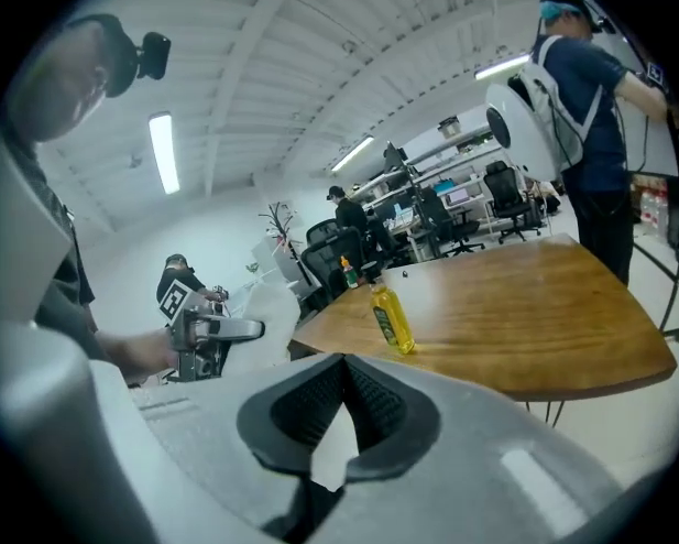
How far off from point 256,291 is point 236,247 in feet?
9.254

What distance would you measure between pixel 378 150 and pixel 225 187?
3.444 metres

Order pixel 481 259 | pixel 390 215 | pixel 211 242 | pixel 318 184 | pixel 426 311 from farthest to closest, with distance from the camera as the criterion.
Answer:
pixel 318 184
pixel 390 215
pixel 211 242
pixel 481 259
pixel 426 311

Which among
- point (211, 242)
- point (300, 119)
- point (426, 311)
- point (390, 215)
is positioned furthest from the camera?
point (390, 215)

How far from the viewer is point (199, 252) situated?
7.060 feet

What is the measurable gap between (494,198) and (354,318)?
9.328ft

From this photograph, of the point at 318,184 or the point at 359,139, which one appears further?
the point at 318,184

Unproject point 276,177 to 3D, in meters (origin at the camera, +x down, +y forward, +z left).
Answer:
(-1.964, 3.109, 1.321)

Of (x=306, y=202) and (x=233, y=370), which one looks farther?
(x=306, y=202)

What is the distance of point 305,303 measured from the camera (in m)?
2.211

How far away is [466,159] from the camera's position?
7.022 ft

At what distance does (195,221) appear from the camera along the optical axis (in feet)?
7.091

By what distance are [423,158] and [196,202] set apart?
4.298 m

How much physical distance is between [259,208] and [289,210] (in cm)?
59.6

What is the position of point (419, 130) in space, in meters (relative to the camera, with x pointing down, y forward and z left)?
(-3.288, 2.927, -1.836)

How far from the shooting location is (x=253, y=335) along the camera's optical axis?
8.11 inches

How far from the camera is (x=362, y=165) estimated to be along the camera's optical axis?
3.885m

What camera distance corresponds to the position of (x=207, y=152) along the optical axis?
1525 millimetres

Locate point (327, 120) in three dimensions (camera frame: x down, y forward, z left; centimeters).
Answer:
(-228.2, 200.0, 20.0)

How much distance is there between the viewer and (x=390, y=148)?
1530mm

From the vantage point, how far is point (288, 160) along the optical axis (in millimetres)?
2757

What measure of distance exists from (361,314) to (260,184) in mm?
3359

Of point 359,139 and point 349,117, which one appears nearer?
point 349,117
